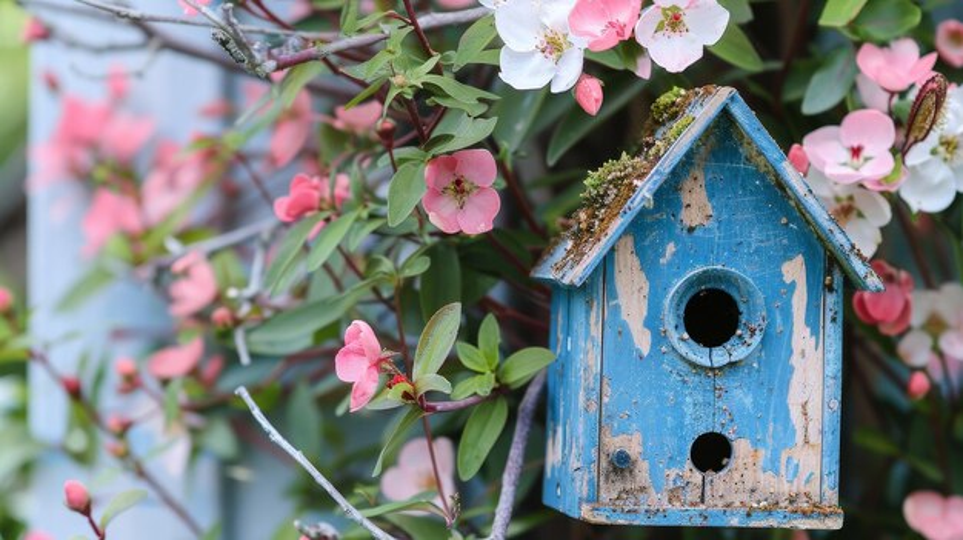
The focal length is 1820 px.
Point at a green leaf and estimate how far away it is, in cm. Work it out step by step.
Location: (302, 323)
Edge pixels: (251, 350), (371, 285)
Apparent size = √((371 - 251)² + (350 - 285)²) = 136 px
Actual size ≈ 7.8 cm
Distance from the camera = focal length × actual size / apparent size = 1820 × 7.8 / 136 = 104.4 cm
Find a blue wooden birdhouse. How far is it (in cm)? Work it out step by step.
Location: (699, 333)
Edge pixels: (689, 523), (714, 86)
Apparent size = √((714 - 689)² + (523 - 86)²) = 438 px
Actual size ≈ 22.0 cm
Distance from the camera = focal length × actual size / apparent size = 1820 × 22.0 / 438 = 91.4 cm
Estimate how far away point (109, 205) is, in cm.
138.3
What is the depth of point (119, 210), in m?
1.38
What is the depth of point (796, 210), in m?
0.92
